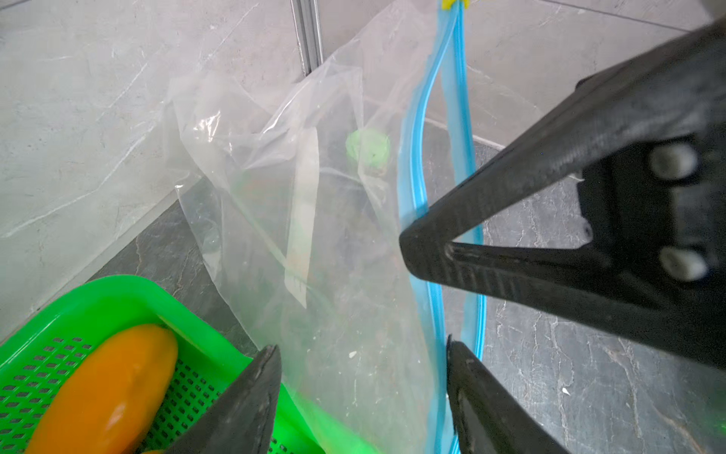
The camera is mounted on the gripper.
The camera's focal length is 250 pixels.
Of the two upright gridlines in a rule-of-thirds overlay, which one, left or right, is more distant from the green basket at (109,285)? right
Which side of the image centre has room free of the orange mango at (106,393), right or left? right
